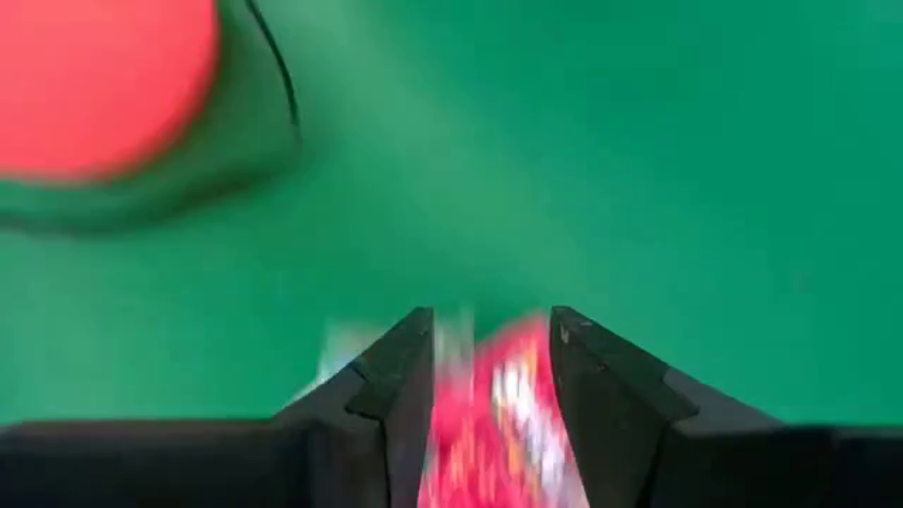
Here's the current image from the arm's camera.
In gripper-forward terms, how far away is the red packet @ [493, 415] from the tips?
Something like 2.2 inches.
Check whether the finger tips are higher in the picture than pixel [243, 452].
Yes.
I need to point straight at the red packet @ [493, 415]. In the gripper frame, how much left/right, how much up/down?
Go 0.3 inches right and 2.9 inches down.
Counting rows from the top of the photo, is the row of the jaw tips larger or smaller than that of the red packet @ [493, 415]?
The row number is smaller for the jaw tips.
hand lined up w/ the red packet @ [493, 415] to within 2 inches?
no
